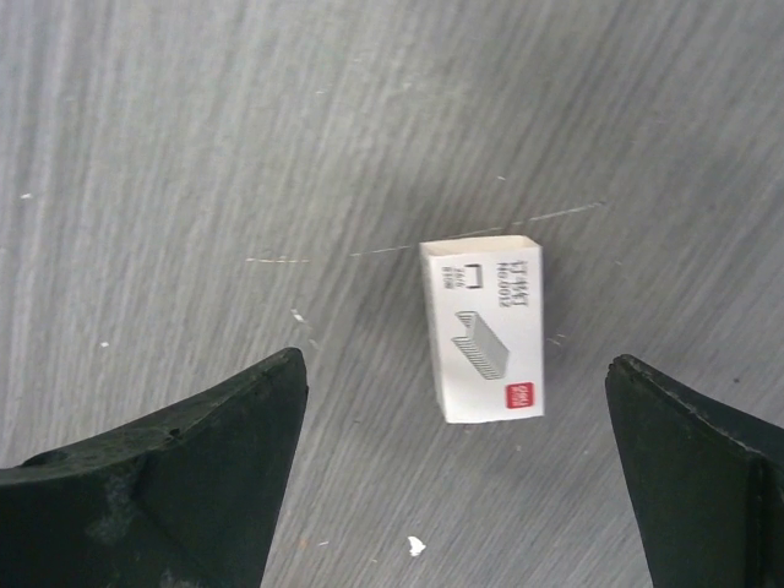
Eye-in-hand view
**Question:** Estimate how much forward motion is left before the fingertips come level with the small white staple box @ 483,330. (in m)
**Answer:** 0.009 m.

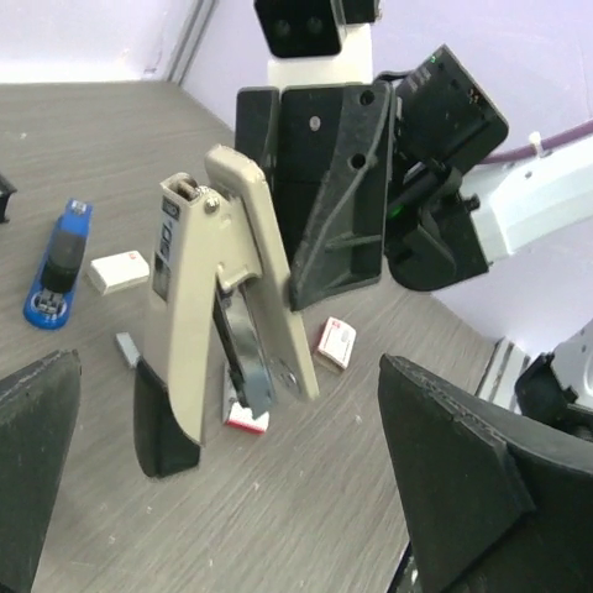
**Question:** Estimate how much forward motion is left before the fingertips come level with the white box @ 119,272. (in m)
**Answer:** 0.265 m.

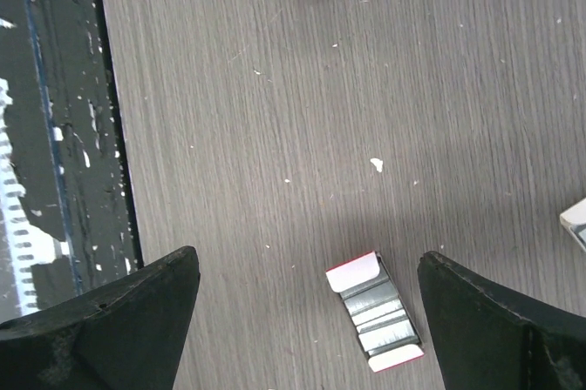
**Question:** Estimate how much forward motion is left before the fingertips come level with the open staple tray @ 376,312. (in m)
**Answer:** 0.027 m.

